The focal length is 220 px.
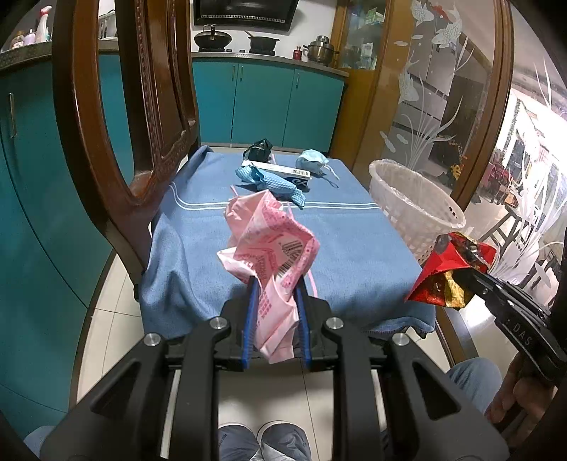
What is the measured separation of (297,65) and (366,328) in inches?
67.40

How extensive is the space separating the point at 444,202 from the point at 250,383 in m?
0.73

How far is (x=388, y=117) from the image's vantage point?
1.02 m

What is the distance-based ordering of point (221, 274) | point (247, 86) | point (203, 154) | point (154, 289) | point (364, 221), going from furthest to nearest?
point (247, 86) → point (203, 154) → point (364, 221) → point (221, 274) → point (154, 289)

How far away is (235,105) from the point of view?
146.6 centimetres

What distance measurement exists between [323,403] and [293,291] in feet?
1.91

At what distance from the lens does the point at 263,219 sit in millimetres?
135

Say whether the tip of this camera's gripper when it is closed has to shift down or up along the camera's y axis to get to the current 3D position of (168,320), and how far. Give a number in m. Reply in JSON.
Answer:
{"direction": "down", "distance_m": 0.073}

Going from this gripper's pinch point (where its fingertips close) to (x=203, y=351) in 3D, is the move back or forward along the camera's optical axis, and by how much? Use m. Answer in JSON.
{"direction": "back", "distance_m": 0.073}

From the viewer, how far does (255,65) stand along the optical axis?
1.27 meters

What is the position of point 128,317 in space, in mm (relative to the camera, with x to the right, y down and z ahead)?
(-468, 286, 539)

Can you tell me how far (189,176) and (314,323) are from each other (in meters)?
0.40

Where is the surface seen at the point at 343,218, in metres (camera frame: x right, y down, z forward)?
(0.122, -0.018, 0.373)

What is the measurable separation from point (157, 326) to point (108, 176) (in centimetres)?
17.4

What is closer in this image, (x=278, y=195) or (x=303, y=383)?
(x=278, y=195)

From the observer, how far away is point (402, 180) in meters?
0.55

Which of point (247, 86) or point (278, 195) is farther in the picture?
point (247, 86)

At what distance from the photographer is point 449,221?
0.44 m

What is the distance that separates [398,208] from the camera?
1.253 feet

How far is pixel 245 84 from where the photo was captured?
136.4cm

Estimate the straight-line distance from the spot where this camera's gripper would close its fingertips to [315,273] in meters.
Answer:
0.15

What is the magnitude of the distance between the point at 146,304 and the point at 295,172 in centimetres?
33.9

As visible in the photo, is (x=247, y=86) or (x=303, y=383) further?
(x=247, y=86)

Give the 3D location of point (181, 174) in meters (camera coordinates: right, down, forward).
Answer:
(-0.168, -0.098, 0.361)

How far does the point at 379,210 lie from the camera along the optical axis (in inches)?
16.09

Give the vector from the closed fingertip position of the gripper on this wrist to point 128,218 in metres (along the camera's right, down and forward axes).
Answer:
(-0.136, -0.044, 0.040)

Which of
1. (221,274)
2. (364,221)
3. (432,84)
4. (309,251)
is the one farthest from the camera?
(432,84)
